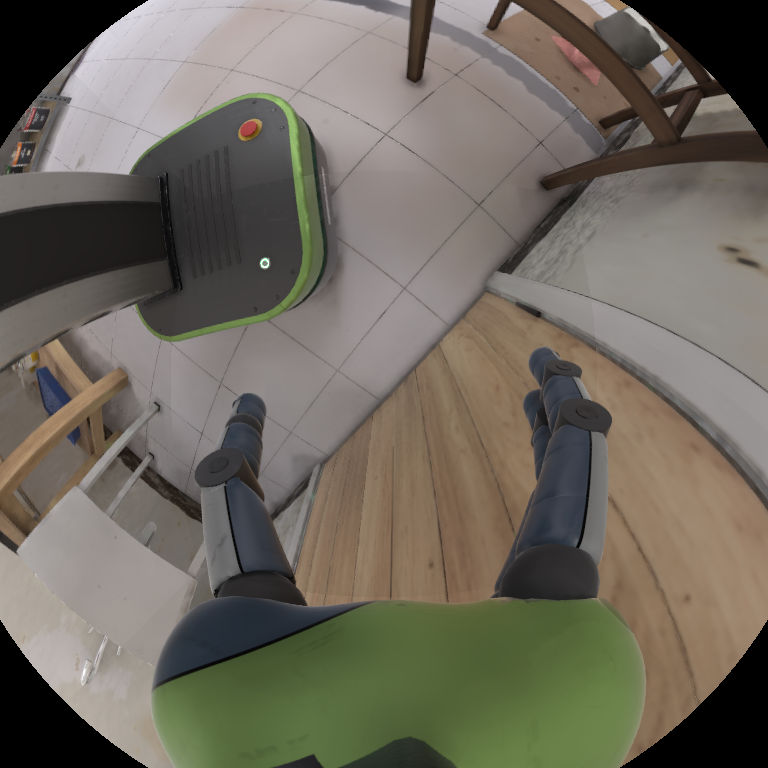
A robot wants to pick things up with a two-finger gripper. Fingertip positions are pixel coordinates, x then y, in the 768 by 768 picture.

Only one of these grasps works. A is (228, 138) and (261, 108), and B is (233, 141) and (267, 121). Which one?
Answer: B

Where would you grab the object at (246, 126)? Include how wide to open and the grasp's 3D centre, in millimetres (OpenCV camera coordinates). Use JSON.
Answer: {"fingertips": [[237, 137], [260, 122]], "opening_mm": 49, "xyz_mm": [-235, -444, 281]}

